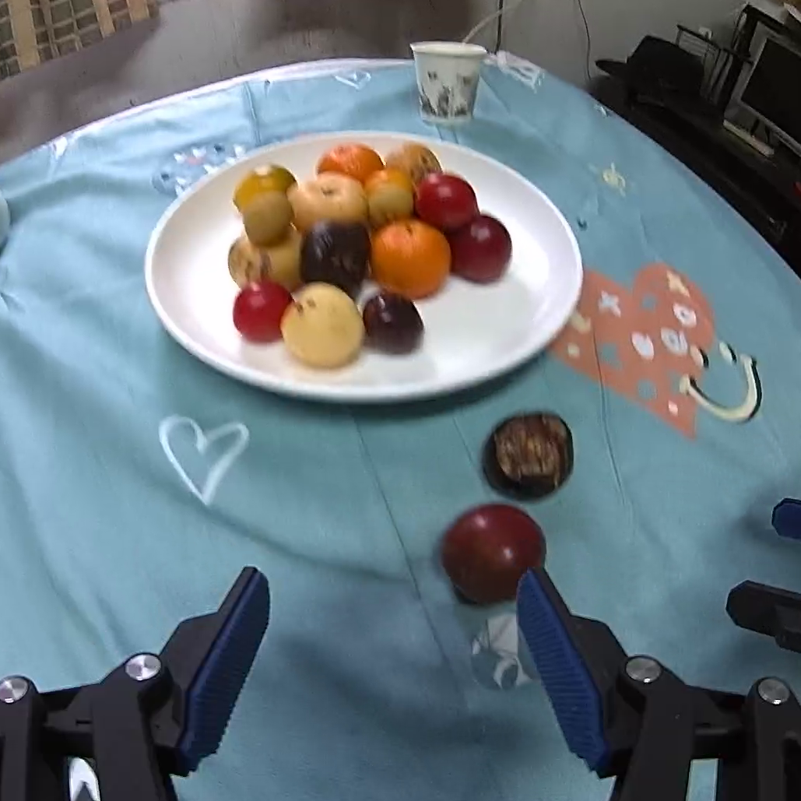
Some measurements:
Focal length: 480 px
If a caption for this image read 'the paper cup @ (445,67) is on the right, the small tan round fruit @ (324,330) is on the left', would the caption contain an error?
Answer: no
If the camera may only move in a straight line, which of the small tan round fruit @ (324,330) or the paper cup @ (445,67) is the shorter trip to bump?
Answer: the small tan round fruit
If the two objects were slid sideways until they lined up along the camera's line of sight, which would be blocked from view, the paper cup @ (445,67) or the small tan round fruit @ (324,330)?
Answer: the paper cup
If this photo were flipped top-to-bottom, would the paper cup @ (445,67) appear to the left or right of the small tan round fruit @ (324,330)?
Answer: right
